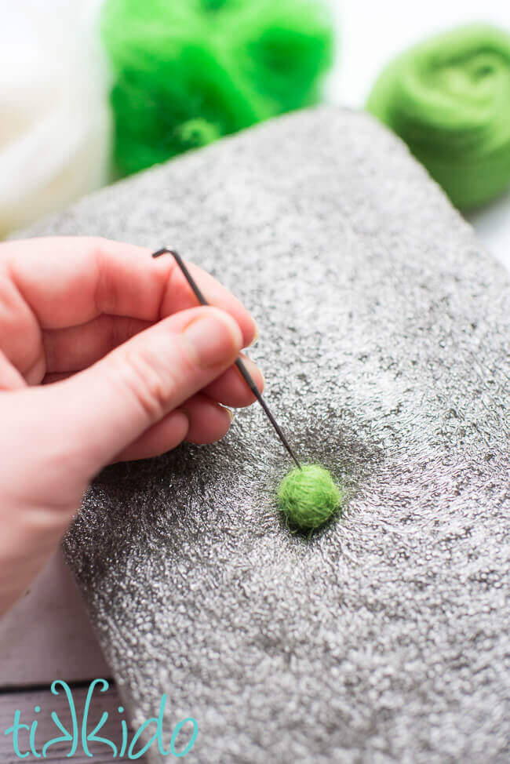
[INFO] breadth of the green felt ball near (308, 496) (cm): 1.7
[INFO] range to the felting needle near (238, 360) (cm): 23.6
